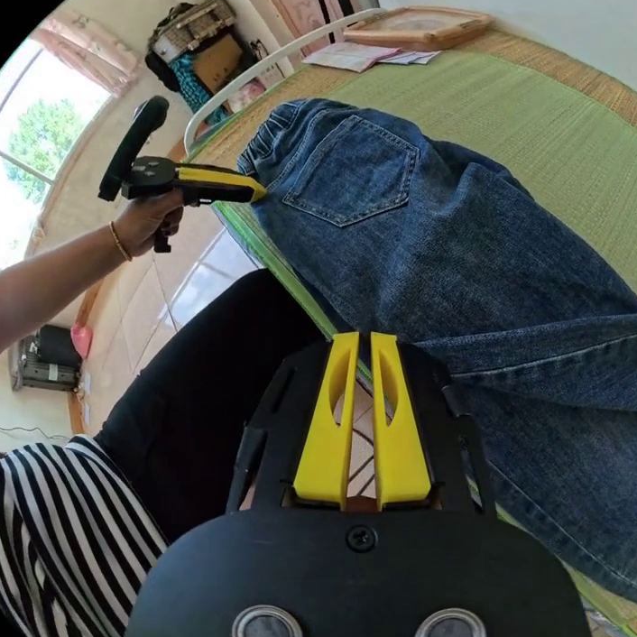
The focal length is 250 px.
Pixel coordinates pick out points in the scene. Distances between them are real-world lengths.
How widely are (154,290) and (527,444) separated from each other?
2162 mm

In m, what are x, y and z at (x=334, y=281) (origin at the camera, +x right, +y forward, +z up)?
(0.019, 0.311, 0.045)

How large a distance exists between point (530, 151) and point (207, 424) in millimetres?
636

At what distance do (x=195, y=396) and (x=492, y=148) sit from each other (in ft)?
1.904

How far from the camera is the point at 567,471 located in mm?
136

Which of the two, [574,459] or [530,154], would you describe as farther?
[530,154]

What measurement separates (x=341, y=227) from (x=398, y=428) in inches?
11.18

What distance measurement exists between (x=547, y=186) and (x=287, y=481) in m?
0.459

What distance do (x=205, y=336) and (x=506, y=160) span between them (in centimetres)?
53.3

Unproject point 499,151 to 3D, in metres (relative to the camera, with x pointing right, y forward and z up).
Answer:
(0.276, 0.290, 0.286)

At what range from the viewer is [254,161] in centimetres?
41.1

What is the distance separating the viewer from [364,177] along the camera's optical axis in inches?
12.06

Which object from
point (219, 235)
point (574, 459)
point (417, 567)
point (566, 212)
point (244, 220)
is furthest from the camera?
point (219, 235)

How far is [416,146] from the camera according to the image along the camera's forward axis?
26.8cm

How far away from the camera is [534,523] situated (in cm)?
13.4

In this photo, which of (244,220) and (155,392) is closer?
(155,392)

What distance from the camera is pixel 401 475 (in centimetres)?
5.7

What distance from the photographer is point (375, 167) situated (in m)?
0.299

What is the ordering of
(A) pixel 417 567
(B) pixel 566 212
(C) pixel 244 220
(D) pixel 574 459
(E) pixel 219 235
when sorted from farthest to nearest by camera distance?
(E) pixel 219 235 → (C) pixel 244 220 → (B) pixel 566 212 → (D) pixel 574 459 → (A) pixel 417 567

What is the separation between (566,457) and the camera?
5.58 inches

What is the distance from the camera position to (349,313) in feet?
0.963

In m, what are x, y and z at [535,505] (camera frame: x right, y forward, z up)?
(0.212, 0.141, -0.186)

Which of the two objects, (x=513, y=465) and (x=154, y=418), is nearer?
(x=513, y=465)
